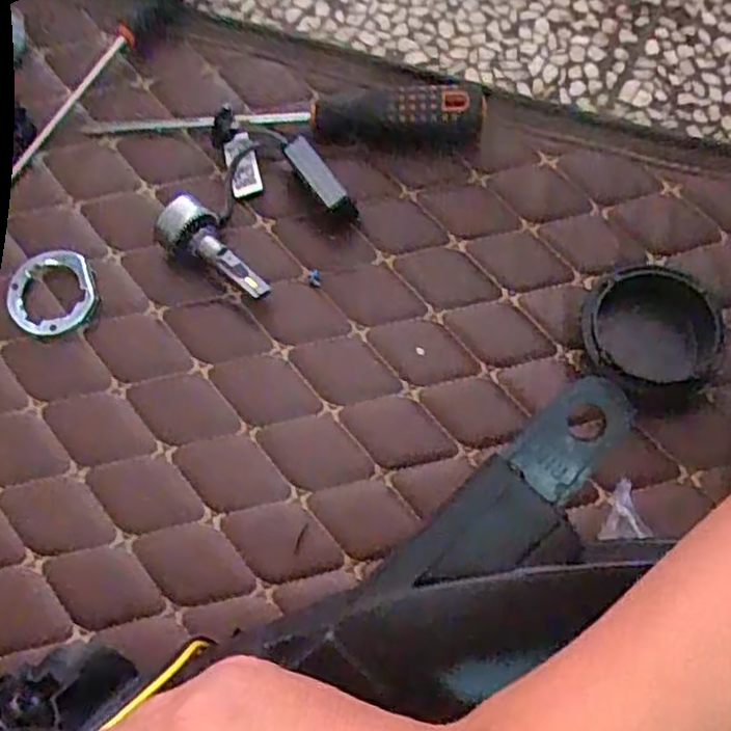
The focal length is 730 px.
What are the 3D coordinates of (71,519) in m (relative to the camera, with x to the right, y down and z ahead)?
(-0.152, 0.080, 0.377)

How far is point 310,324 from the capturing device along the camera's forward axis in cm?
41.7

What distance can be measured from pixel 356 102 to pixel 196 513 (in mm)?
259

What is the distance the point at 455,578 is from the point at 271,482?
141 mm

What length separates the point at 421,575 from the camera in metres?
0.276

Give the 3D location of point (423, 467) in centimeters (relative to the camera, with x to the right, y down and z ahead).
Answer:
(3.1, 5.5, 39.0)

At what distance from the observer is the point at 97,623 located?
0.362 meters

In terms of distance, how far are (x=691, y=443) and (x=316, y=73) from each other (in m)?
0.320

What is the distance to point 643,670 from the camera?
7.65 inches

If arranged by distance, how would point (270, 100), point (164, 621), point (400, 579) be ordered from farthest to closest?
point (270, 100), point (164, 621), point (400, 579)

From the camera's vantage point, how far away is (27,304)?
41.4 centimetres

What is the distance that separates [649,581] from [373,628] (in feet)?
0.343

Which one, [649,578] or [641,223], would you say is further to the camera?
[641,223]

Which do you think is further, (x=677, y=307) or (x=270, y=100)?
(x=270, y=100)

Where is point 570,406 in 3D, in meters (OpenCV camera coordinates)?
(0.112, 0.022, 0.401)

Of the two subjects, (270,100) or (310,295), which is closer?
(310,295)

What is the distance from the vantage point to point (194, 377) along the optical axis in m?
0.406

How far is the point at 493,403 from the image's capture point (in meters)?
0.402

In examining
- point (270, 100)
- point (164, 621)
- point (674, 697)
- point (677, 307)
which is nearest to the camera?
point (674, 697)

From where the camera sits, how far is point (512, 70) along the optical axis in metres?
0.500

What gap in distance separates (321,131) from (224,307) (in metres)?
0.125

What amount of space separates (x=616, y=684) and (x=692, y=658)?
0.81 inches

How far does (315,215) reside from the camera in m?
0.437
